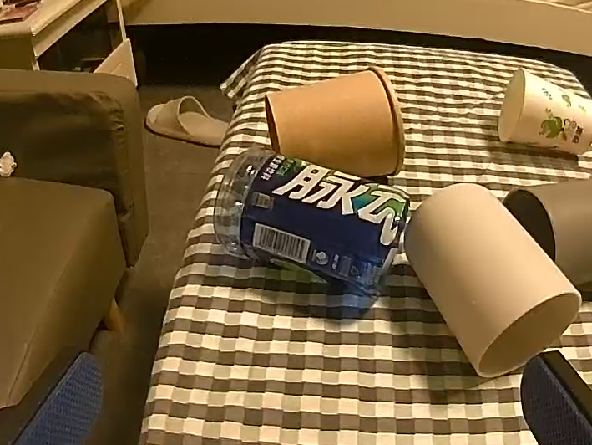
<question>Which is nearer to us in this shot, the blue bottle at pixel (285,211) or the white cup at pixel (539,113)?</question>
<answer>the blue bottle</answer>
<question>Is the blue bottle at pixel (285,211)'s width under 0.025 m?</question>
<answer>no</answer>
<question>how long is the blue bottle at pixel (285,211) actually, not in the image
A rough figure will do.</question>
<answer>11 cm</answer>
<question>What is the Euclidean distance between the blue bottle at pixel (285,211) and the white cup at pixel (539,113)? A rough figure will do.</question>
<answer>26 cm</answer>
